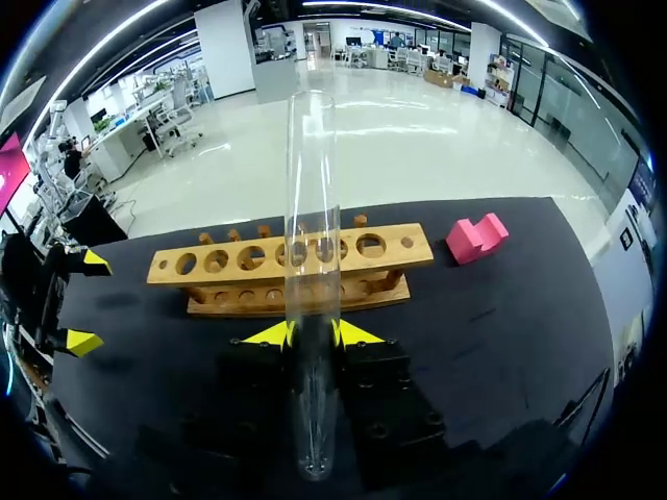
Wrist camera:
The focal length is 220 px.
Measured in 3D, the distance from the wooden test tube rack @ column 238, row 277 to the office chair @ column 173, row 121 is 314.0 centimetres.
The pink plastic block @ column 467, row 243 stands 3.8 centimetres high.
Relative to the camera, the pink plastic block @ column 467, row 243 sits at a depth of 21.4 centimetres.
